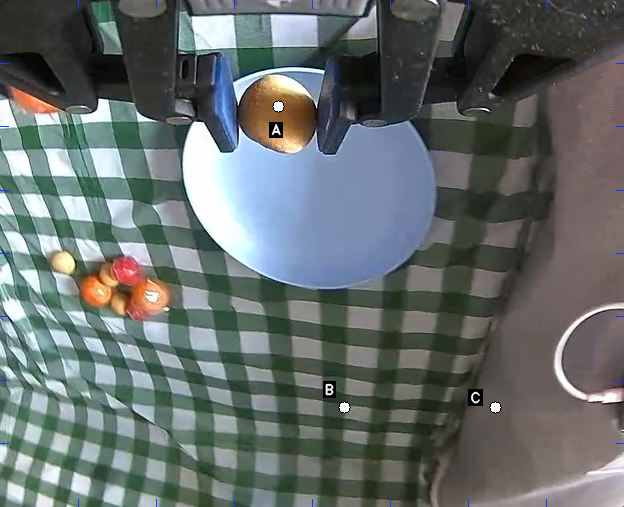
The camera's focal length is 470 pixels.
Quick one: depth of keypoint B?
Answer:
0.557 m.
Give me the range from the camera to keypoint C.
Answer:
0.379 m.
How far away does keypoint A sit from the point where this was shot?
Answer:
0.128 m.
